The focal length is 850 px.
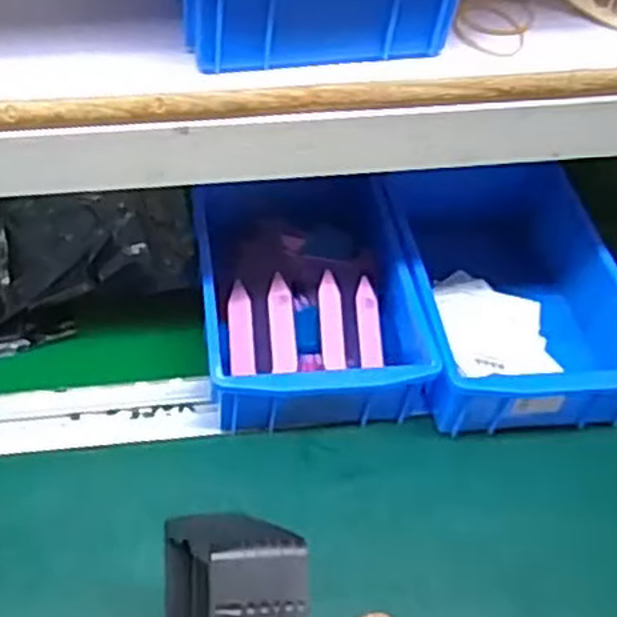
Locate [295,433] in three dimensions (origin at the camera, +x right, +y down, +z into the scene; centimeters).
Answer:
(-0.9, 7.5, 52.6)

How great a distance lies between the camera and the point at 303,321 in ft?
1.744

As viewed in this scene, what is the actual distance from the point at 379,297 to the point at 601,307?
0.457 feet

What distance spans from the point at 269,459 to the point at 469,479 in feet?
0.390

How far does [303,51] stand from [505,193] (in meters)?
0.301

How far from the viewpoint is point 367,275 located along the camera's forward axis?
56.3cm

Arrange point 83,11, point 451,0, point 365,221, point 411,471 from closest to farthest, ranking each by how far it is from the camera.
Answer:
point 451,0
point 83,11
point 411,471
point 365,221

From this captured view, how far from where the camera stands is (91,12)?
472 mm

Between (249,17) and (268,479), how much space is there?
0.903 ft

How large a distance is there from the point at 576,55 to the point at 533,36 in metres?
0.022

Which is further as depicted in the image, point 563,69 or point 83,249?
point 83,249

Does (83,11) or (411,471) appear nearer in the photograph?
(83,11)

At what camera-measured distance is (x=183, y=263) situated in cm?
59.0

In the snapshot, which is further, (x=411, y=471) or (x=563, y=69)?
(x=411, y=471)

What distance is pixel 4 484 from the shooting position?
49.3 cm

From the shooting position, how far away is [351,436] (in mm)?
530

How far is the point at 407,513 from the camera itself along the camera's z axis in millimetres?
515

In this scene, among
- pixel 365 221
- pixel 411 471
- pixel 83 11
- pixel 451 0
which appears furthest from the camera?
pixel 365 221

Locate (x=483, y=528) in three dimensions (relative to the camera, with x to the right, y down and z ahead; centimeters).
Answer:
(9.9, 12.6, 52.4)

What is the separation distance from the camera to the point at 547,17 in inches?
17.01

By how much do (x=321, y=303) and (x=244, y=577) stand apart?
250 mm

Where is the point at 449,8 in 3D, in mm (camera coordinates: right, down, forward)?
(64, -136, 383)

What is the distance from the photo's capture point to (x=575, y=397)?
1.747 feet
